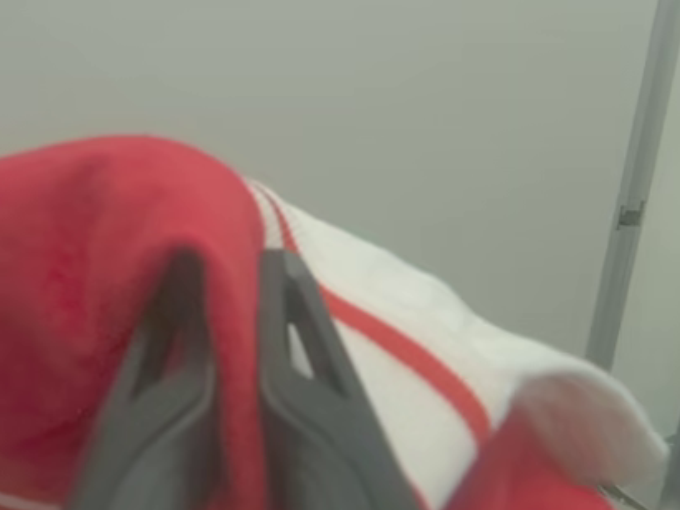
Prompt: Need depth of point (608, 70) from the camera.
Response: About 104.1 centimeters.

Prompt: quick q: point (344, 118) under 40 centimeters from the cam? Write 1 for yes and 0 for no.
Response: 0

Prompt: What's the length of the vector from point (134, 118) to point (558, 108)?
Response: About 56.4 centimeters.

